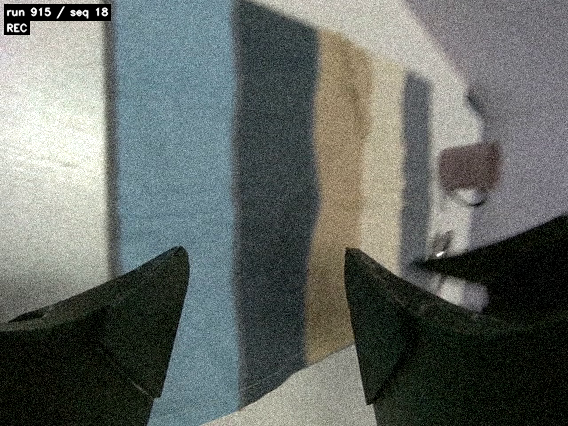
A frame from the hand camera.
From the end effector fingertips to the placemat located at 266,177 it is 23 cm.
